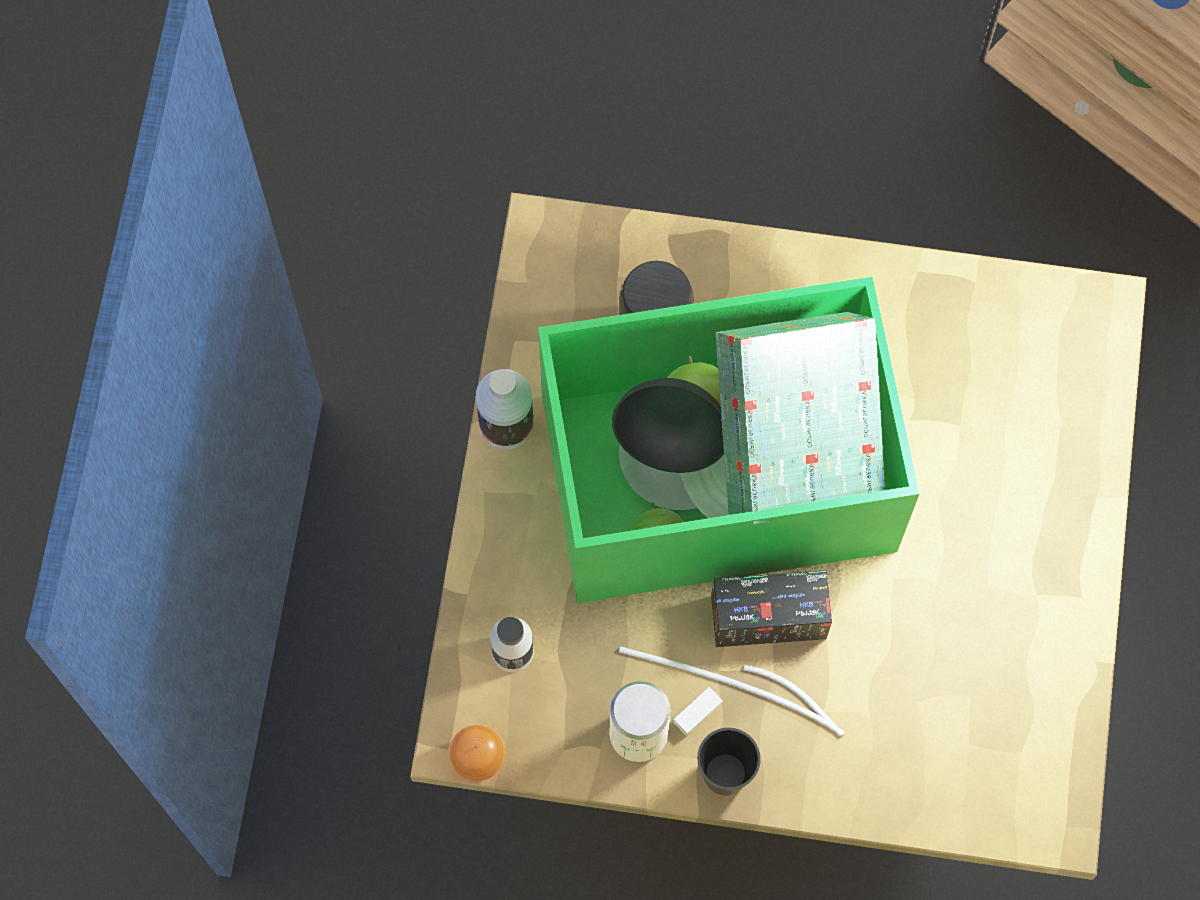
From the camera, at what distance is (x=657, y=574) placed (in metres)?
2.933

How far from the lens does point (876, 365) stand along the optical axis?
9.279ft

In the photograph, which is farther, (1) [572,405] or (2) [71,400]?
(2) [71,400]

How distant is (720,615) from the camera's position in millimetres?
2910

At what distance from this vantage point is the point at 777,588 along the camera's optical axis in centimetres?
292.0

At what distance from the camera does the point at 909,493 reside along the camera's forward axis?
9.201 ft

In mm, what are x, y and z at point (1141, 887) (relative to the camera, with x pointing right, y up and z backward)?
(795, -642, -3781)

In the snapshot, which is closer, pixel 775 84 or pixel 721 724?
pixel 721 724

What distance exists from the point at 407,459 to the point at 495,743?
1.169 metres

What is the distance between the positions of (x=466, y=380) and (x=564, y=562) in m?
1.072

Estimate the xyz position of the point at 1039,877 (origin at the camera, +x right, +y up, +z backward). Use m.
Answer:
(0.646, -0.628, -3.786)

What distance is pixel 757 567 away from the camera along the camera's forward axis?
2.975 metres

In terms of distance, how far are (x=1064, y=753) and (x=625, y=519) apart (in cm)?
57.2

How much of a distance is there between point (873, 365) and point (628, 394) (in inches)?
10.67

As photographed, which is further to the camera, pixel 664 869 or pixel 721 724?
pixel 664 869

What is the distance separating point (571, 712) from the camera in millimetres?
2949

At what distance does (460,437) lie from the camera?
4.008 m
